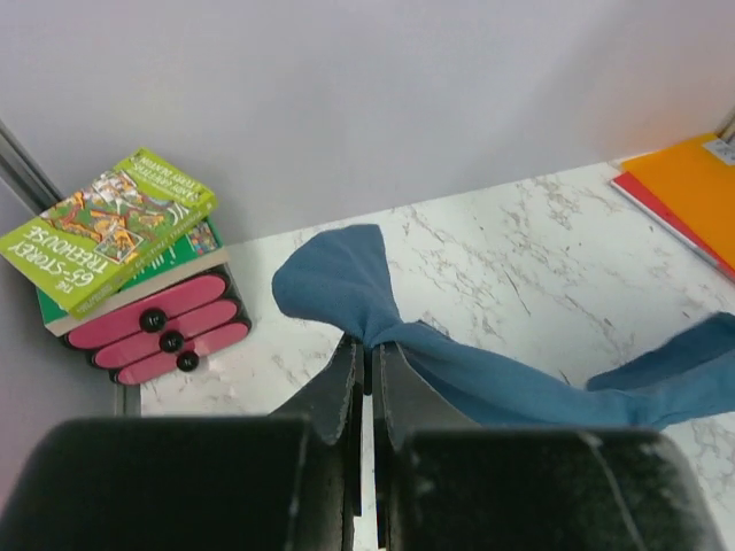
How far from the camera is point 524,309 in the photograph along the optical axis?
0.709 m

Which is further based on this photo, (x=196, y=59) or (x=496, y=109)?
(x=496, y=109)

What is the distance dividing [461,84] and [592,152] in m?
0.362

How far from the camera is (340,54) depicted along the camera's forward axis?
0.557 meters

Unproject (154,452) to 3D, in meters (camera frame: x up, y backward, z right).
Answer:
(-0.013, -0.032, -0.016)

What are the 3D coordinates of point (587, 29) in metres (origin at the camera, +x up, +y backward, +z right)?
(0.352, -0.631, 0.302)

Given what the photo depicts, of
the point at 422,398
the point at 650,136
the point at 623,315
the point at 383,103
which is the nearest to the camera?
the point at 422,398

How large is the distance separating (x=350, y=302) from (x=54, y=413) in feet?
1.713

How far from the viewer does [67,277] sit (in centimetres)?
45.8

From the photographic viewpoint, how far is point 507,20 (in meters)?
0.585

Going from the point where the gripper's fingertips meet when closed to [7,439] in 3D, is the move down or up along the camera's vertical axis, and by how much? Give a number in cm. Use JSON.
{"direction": "down", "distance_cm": 13.6}

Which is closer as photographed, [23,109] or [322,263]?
[322,263]

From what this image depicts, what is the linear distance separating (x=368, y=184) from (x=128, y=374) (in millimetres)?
457

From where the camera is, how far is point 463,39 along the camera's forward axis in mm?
590

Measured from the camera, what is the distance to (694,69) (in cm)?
75.9

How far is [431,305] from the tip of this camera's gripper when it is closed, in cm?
57.0

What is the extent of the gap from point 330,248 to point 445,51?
518mm

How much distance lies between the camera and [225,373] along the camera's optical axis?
0.647 m

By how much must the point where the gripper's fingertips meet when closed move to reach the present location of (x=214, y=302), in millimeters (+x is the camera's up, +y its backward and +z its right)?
(-14, -424, -202)

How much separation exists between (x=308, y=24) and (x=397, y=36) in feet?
0.375

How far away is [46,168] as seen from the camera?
0.561 metres

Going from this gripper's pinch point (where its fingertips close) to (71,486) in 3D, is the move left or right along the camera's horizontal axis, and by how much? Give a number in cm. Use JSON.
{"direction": "left", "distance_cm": 1.9}

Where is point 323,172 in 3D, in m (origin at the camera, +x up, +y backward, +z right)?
(0.164, -0.707, -0.080)

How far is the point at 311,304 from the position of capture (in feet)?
0.519

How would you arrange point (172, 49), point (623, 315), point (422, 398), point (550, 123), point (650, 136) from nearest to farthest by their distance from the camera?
point (422, 398) < point (172, 49) < point (623, 315) < point (550, 123) < point (650, 136)

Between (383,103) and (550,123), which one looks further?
(550,123)

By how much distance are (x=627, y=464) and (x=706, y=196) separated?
3.281 ft
